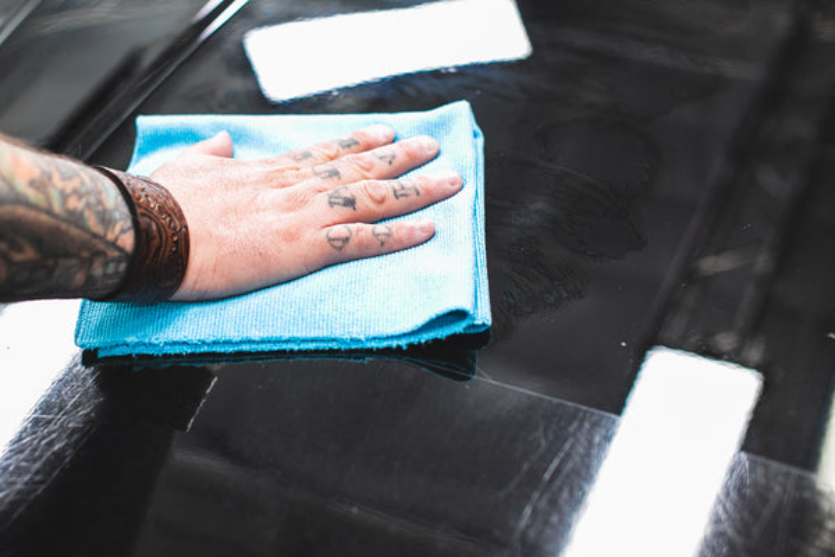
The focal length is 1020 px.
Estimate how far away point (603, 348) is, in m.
0.647
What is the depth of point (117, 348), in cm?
65.8
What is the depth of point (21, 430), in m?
0.638
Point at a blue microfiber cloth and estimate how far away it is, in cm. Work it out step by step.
Position in the image: (334, 291)
Edge pixels: (84, 302), (482, 224)
Span in pixels = √((482 - 84)² + (302 - 224)²) = 406 px
True span ≈ 26.0 cm
Distance from the camera = focal length × true span / span in pixels = 1020 × 26.0 / 406 = 65.3 cm
